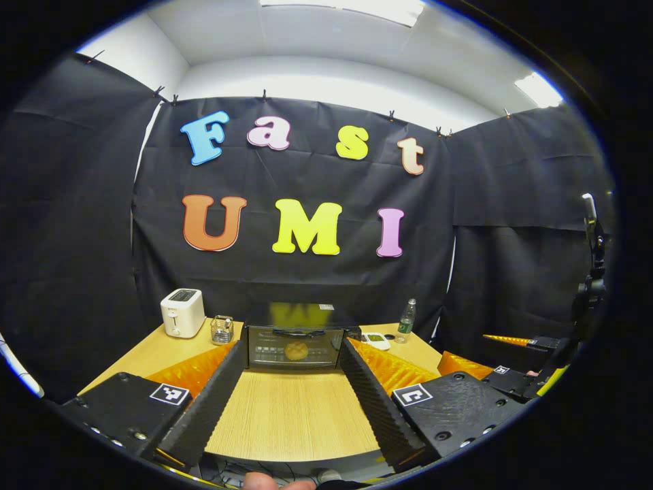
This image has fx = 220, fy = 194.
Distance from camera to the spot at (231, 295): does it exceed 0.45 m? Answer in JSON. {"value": true}
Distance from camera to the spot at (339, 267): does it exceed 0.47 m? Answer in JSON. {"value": true}
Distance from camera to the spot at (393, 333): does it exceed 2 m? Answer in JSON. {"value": false}
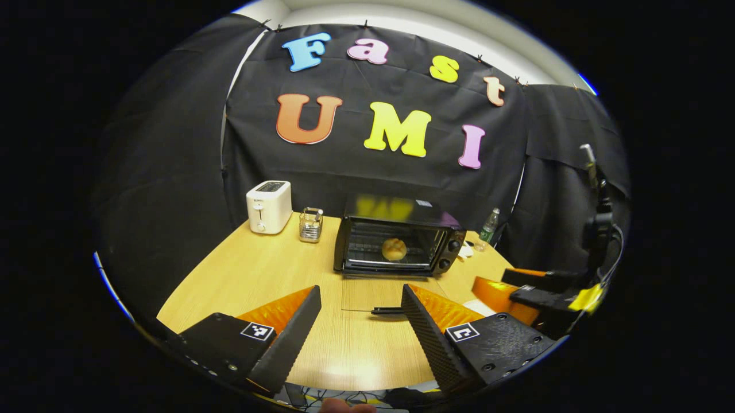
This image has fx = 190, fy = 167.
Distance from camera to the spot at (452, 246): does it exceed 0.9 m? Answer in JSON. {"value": false}
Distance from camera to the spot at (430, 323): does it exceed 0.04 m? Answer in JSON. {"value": true}
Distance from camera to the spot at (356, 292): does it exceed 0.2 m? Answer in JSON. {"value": true}
